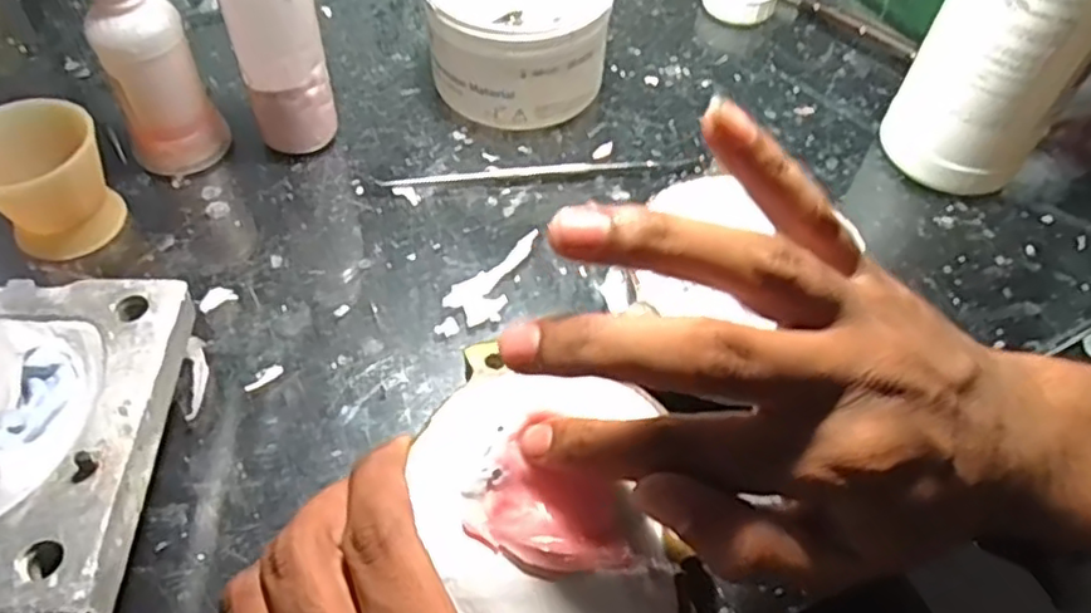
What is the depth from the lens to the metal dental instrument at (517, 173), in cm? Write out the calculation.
Edge pixels: (375, 181), (700, 163)
Physical span across the view: about 15.8 cm
Span in the image = sqrt((700 - 375)^2 + (181 - 163)^2) = 325 px
Focal length: about 760 px
Distance from the camera = focal length * physical span / span in the image = 760 * 15.8 / 325 = 36.9 cm
